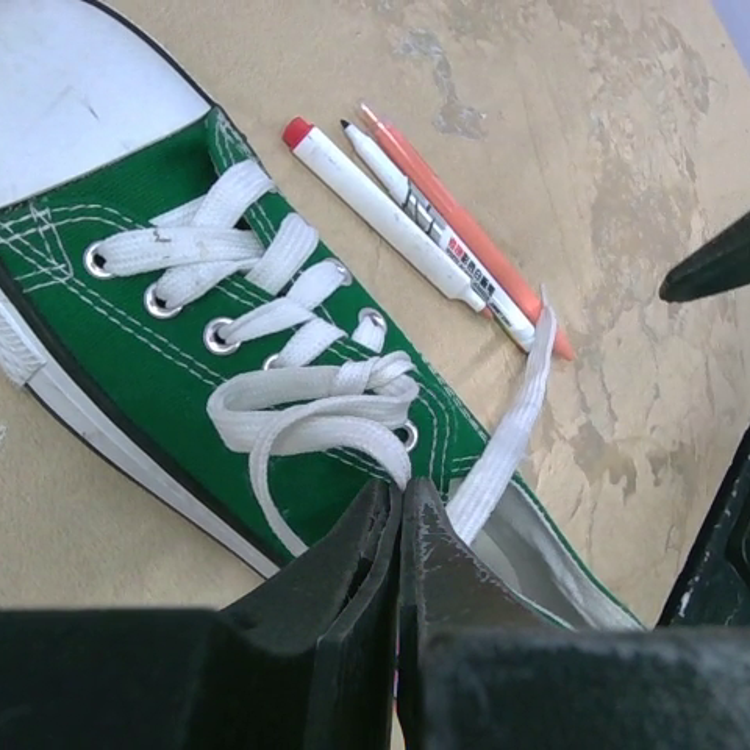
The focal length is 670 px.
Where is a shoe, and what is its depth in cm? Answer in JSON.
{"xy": [158, 297], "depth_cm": 16.7}
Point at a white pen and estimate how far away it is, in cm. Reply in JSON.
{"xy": [407, 196], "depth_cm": 27.3}
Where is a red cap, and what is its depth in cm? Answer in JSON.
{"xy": [302, 125], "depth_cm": 24.6}
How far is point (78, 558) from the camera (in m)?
0.18
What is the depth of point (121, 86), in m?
0.17
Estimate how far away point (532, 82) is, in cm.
35.8
